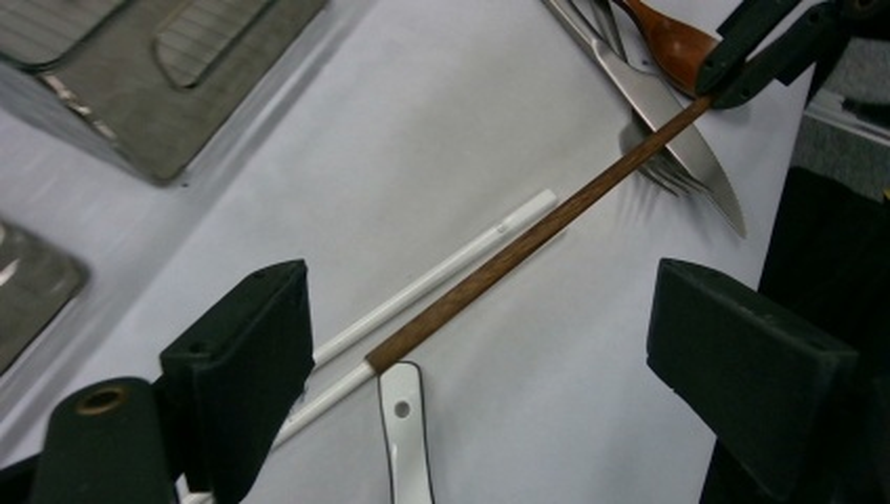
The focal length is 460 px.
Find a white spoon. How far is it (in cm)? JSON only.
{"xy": [408, 435], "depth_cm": 17.0}
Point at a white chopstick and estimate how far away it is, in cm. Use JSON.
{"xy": [441, 276], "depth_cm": 20.4}
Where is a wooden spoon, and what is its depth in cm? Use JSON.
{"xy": [672, 36], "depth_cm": 24.1}
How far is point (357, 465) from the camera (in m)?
0.17
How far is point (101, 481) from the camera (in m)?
0.05
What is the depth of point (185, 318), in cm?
19.3
